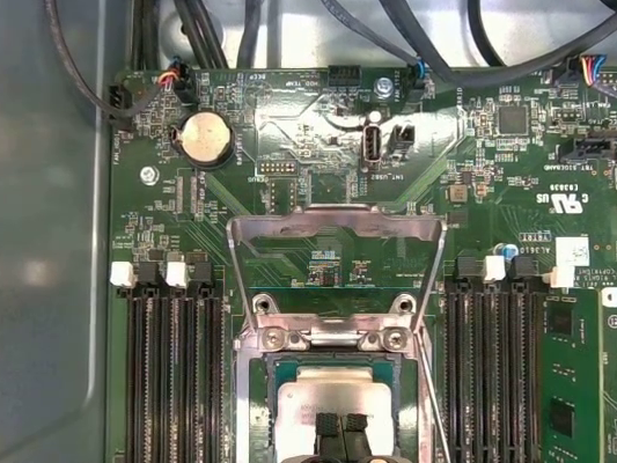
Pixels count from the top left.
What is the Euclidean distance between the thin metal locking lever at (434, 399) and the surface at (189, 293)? 10.3 cm
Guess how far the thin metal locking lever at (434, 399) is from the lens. 17.2 cm
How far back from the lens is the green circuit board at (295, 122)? 18.8 cm
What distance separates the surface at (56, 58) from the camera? 15.6 cm
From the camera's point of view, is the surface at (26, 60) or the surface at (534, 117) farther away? the surface at (534, 117)
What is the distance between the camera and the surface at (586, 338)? 14.6 cm
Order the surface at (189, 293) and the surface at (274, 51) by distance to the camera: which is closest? the surface at (189, 293)
